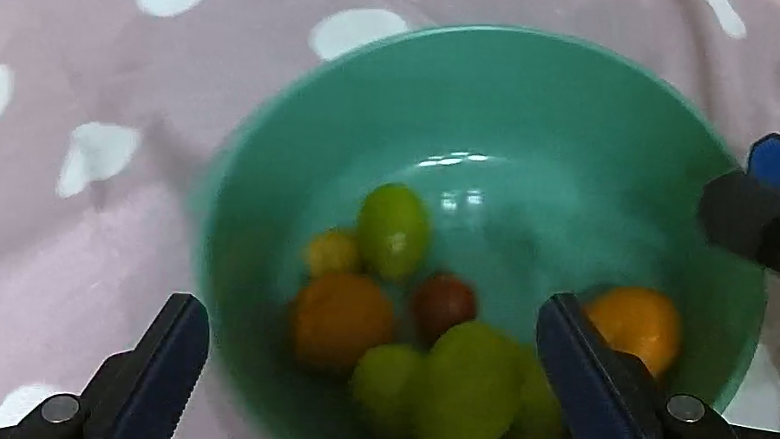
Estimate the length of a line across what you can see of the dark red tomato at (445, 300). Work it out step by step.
Real size ≈ 2.8 cm
Opposite edges: (413, 320), (470, 286)
Size in the image = √((470 - 413)² + (320 - 286)²) = 66 px
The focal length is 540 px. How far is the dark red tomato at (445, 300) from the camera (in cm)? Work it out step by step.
Depth = focal length × real size / size in the image = 540 × 2.8 / 66 = 22.9 cm
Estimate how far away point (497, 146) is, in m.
0.268
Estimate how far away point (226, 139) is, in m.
0.318
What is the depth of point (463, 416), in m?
0.144
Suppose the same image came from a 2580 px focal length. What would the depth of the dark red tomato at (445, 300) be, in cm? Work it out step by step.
Depth = focal length × real size / size in the image = 2580 × 2.8 / 66 = 109.5 cm
